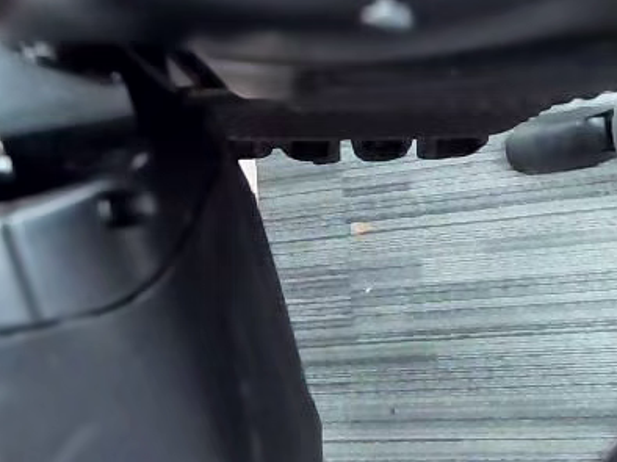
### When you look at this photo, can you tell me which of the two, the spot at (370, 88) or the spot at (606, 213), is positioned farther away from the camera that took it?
My answer is the spot at (606, 213).

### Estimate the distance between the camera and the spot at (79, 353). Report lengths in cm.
Estimated at 4.6 cm.

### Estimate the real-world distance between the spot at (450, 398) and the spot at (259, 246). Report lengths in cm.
Estimated: 58.1 cm.

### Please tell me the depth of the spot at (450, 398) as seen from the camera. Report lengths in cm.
I'd say 58.1 cm.

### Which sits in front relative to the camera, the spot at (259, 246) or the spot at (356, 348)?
The spot at (259, 246), I think.

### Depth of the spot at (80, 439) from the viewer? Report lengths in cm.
It's about 4.9 cm away.

